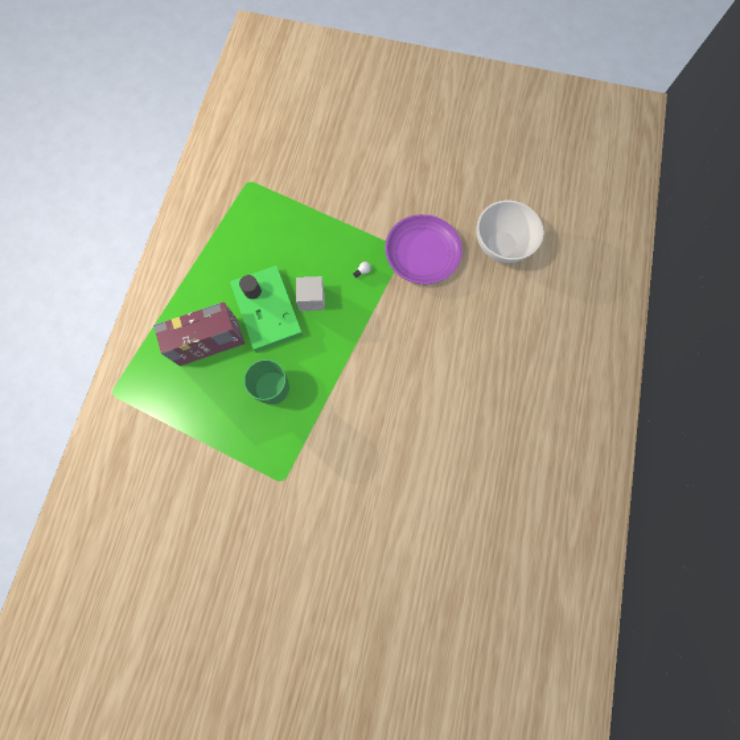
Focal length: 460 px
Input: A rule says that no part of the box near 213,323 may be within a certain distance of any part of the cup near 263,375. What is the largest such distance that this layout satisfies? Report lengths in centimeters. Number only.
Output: 6.6
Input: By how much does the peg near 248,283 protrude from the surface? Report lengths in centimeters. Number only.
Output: 3.6
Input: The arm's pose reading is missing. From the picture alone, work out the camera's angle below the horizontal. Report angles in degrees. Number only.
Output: 76
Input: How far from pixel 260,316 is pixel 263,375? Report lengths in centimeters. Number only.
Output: 11.3
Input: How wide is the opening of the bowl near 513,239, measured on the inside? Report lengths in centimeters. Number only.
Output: 11.7
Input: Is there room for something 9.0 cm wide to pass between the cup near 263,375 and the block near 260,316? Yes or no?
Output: No
